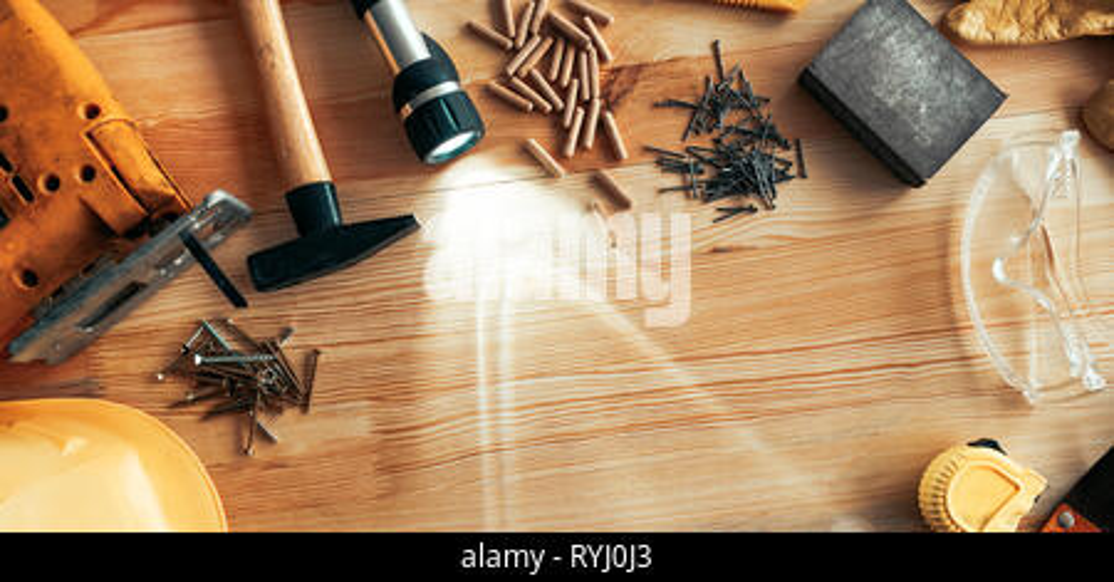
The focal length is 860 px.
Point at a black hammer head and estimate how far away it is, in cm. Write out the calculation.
Pixel: (325, 251)
Edges: (253, 276), (417, 221)
Size in the image = sqrt((417 - 253)^2 + (276 - 221)^2) = 173 px
Actual size: about 10.7 cm
Distance from the camera = focal length * actual size / size in the image = 860 * 10.7 / 173 = 53.2 cm
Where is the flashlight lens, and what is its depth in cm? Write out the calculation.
Pixel: (444, 127)
Edges: (412, 144), (476, 112)
Size in the image = sqrt((476 - 412)^2 + (144 - 112)^2) = 72 px
Actual size: about 4.4 cm
Distance from the camera = focal length * actual size / size in the image = 860 * 4.4 / 72 = 52.6 cm
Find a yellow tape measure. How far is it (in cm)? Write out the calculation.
Pixel: (976, 489)
Edges: (919, 494), (1045, 484)
Size in the image = sqrt((1045 - 919)^2 + (494 - 484)^2) = 126 px
Actual size: about 7.5 cm
Distance from the camera = focal length * actual size / size in the image = 860 * 7.5 / 126 = 51.2 cm
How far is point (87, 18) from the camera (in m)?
0.559
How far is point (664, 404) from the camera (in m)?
0.552
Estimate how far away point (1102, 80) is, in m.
0.572
